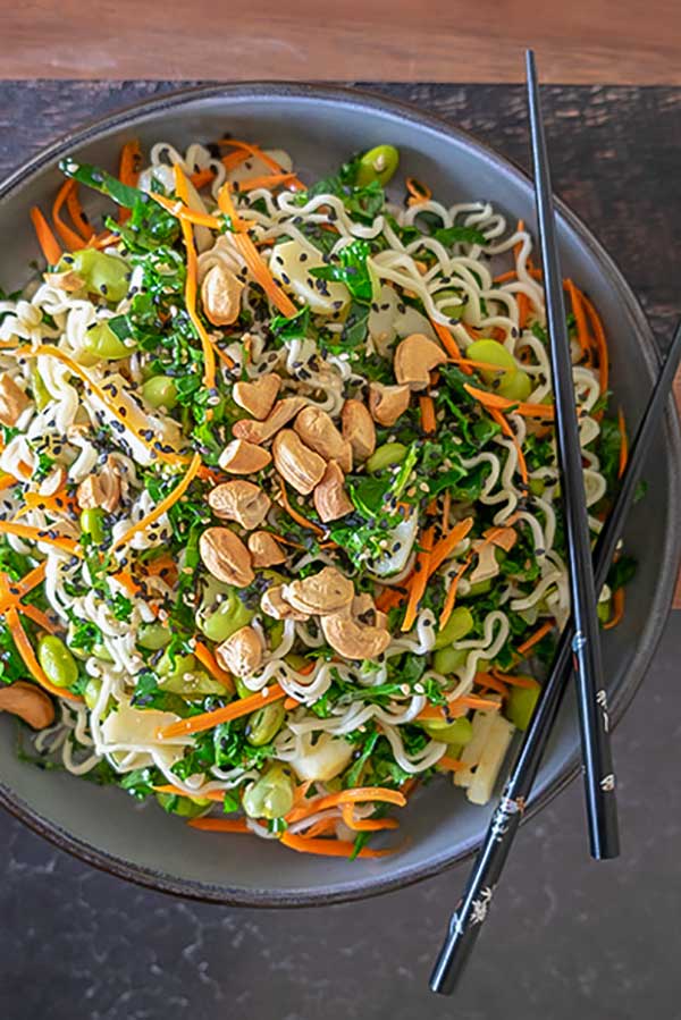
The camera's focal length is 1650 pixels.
depth reading for the cashew nut near (269, 421) = 18 in.
the chopstick near (572, 515) tip-to-tip length = 9 in.
larger in reality the cashew nut near (269, 421) or the shredded carrot near (193, 284) = The shredded carrot.
